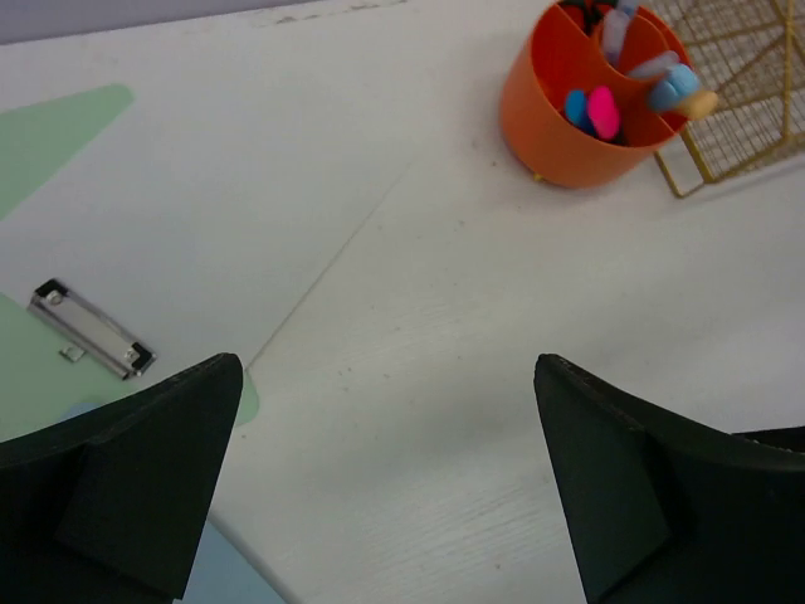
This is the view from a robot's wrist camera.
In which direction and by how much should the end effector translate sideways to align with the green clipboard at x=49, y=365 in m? 0.258 metres to the left
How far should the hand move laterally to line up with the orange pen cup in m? 0.136 metres to the right
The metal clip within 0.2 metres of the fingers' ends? nope
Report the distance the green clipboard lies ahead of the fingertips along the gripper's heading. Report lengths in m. 0.113 metres
